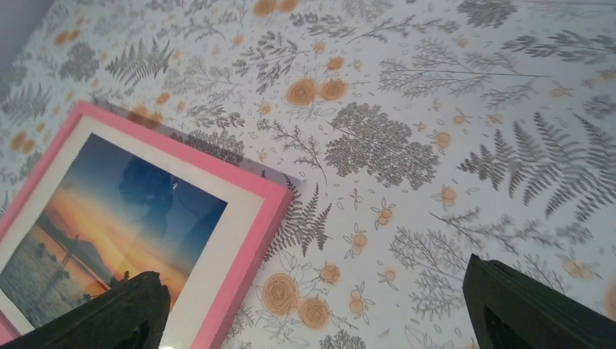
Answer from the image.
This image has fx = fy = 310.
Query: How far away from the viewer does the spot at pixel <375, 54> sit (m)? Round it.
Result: 0.37 metres.
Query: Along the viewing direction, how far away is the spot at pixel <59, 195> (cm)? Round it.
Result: 47 centimetres.
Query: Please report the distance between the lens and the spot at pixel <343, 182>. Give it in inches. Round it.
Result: 13 inches.
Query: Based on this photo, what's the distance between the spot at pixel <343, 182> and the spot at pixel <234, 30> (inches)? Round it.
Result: 12 inches.
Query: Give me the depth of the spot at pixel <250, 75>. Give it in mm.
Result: 432 millimetres.
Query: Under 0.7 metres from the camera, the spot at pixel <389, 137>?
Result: Yes.
